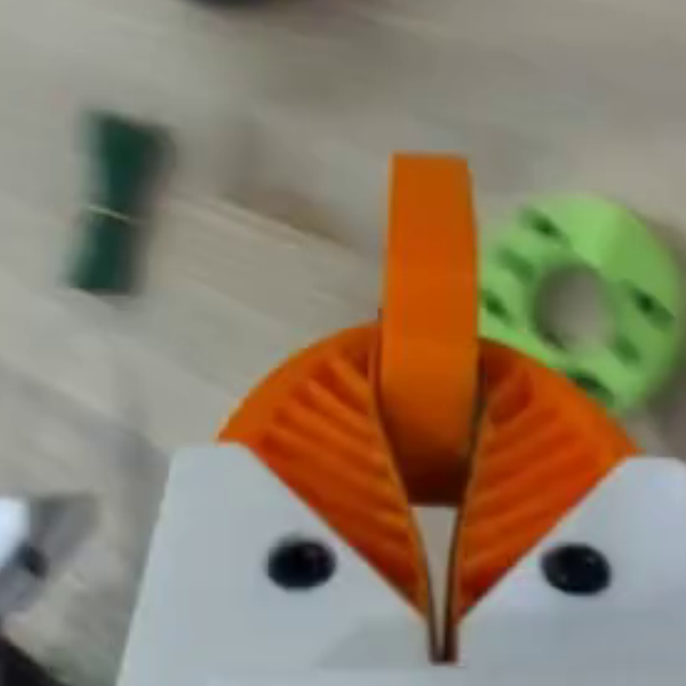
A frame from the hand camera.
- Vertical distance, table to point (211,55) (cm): 0.0
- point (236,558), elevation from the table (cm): 30.3
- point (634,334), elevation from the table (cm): 2.0
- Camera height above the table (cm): 37.8
